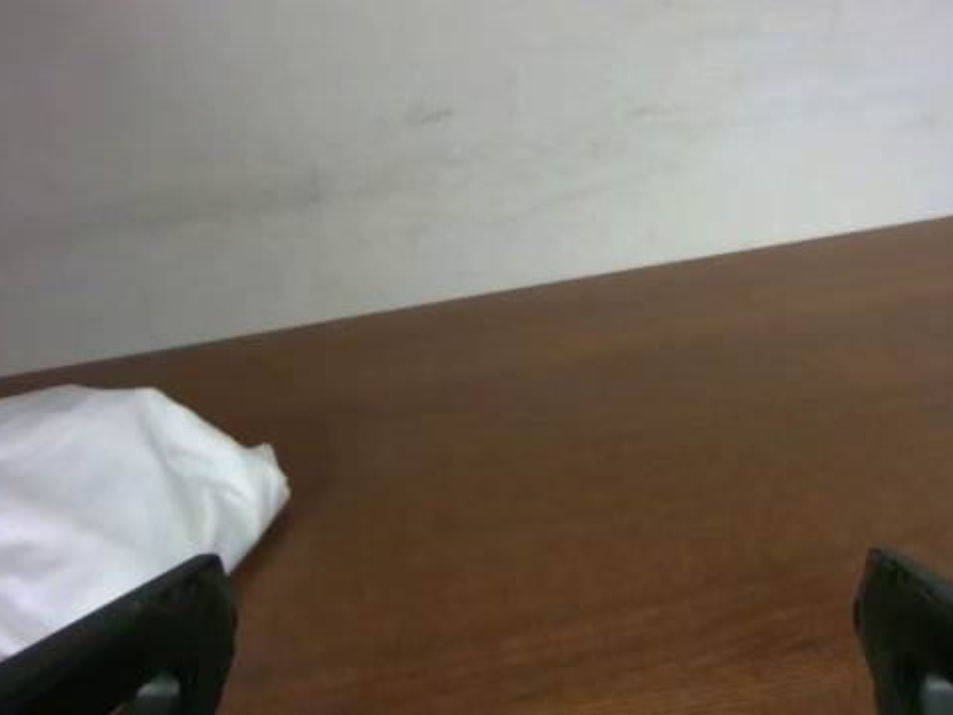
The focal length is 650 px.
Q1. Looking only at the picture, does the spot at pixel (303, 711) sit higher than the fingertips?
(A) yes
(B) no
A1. B

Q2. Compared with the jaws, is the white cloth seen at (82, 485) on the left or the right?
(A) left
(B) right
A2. A

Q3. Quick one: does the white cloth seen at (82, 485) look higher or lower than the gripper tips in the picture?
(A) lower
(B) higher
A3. B

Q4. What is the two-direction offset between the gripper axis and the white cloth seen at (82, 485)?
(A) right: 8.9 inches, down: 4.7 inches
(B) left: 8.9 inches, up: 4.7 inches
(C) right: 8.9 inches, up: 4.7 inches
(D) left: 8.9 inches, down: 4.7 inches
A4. D

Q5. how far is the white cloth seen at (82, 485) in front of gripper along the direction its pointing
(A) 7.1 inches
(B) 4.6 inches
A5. A

